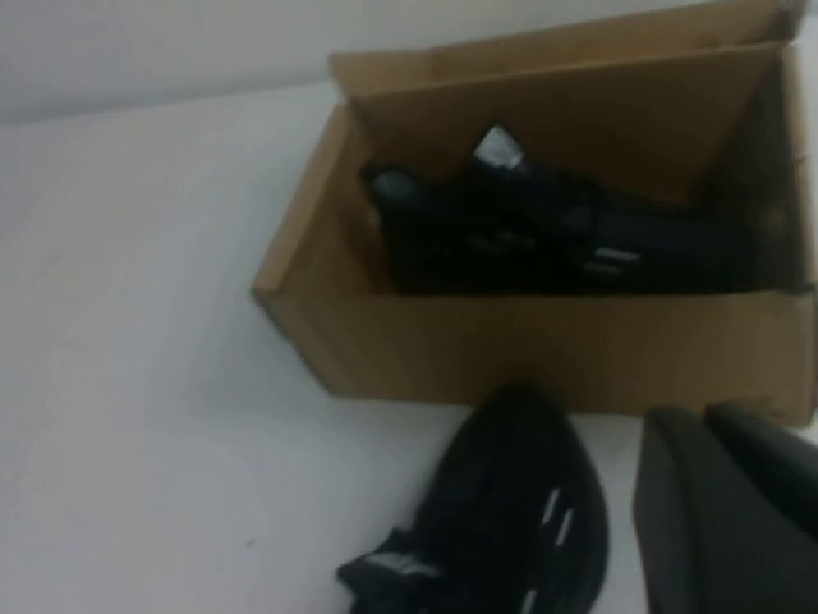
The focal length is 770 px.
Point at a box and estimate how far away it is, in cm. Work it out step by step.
Position in the image: (537, 347)
Endpoints: (286, 213), (808, 213)
Apparent size = 808 - 286 = 522 px
Physical size ≈ 32.0 cm
Distance from the camera = focal length · physical size / apparent size = 770 · 32.0 / 522 = 47.2 cm
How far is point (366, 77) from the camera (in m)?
0.636
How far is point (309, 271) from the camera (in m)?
0.532
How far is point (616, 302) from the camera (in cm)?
39.8
